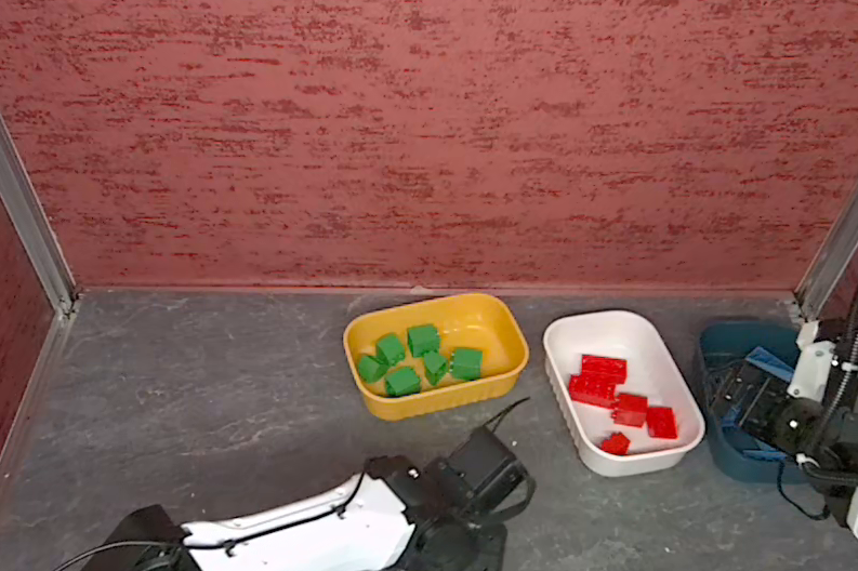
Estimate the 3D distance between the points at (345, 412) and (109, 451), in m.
0.322
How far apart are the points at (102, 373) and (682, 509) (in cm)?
82.6
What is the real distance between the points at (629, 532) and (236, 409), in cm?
55.4
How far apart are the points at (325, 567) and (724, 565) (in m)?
0.604
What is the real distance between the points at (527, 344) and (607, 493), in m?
0.228
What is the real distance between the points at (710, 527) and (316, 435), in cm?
52.7
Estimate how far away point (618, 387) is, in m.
1.104
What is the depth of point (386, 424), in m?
1.064
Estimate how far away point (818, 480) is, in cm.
66.1
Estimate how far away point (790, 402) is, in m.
0.793
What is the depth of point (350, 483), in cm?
60.7
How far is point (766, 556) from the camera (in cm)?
95.9
